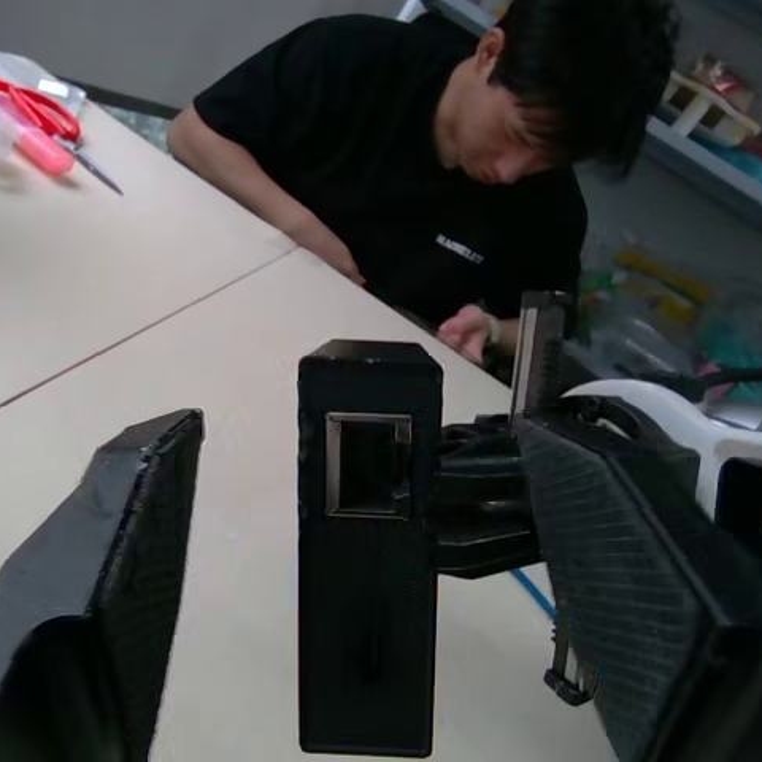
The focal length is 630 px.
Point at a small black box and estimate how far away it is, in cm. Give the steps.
Pixel: (370, 396)
Endpoints: (299, 547), (434, 547)
Apparent size = 434 - 299 = 135 px
Real size ≈ 2.2 cm
Depth = focal length * real size / apparent size = 630 * 2.2 / 135 = 10.3 cm
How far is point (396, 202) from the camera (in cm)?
86.1
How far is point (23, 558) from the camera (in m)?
0.07
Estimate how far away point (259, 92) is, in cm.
82.7
